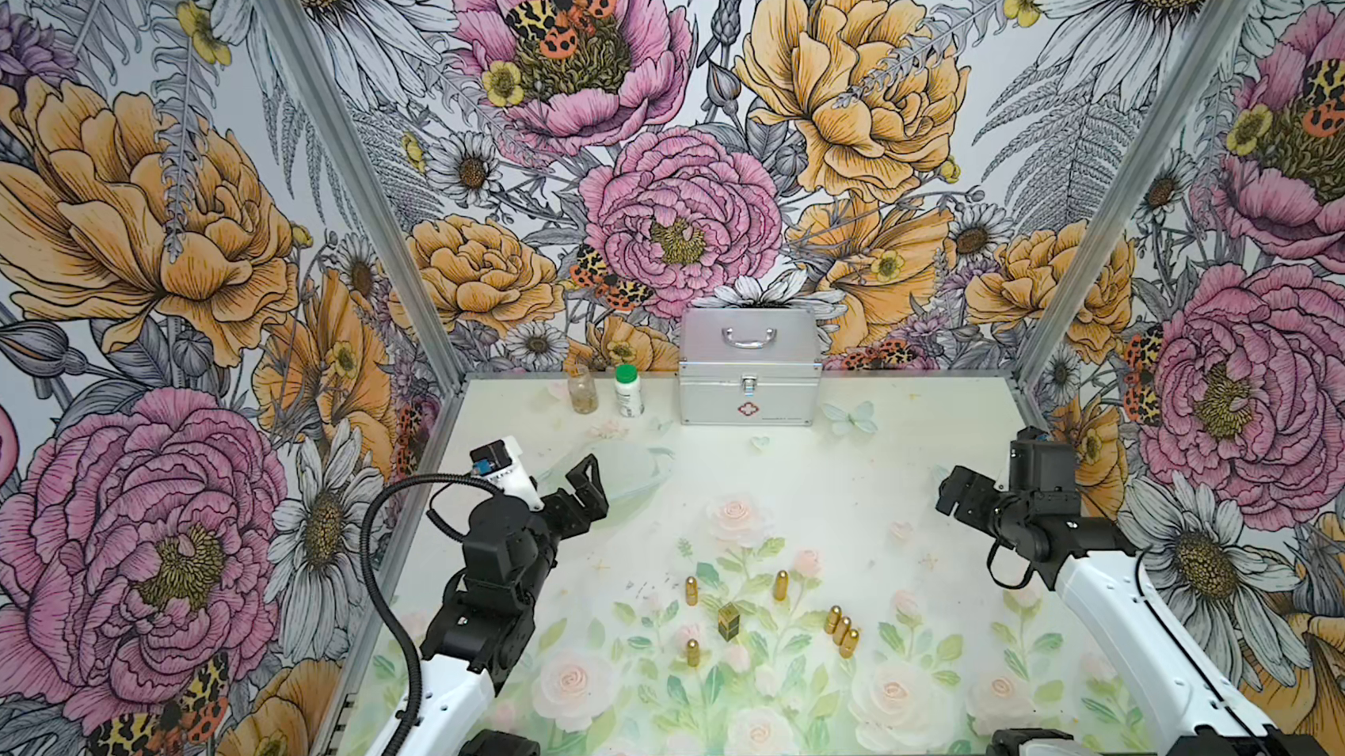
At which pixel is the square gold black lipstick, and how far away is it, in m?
(727, 617), 0.840 m
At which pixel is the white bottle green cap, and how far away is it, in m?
(627, 385), 1.118 m
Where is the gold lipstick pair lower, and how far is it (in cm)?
(846, 640), 84.7 cm
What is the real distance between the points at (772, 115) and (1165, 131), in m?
0.571
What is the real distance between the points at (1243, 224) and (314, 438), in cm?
126.9
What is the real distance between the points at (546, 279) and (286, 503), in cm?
54.3
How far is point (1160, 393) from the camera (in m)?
0.905
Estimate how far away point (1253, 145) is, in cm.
75.2
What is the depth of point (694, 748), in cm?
80.0
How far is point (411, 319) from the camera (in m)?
1.118
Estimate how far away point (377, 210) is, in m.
0.965
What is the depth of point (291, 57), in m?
0.792
